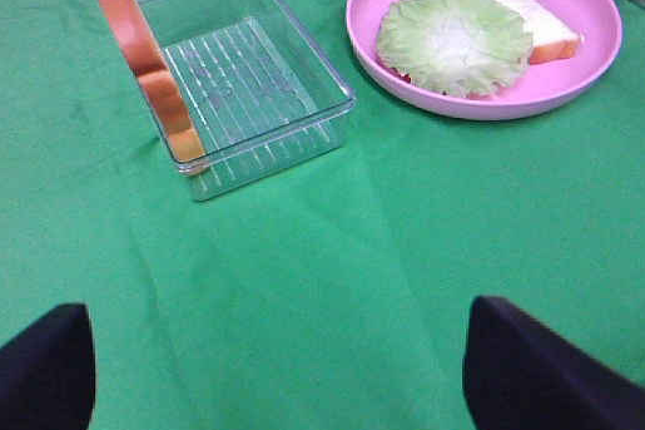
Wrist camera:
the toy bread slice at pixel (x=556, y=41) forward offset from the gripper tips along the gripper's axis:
38.4 cm
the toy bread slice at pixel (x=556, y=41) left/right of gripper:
right
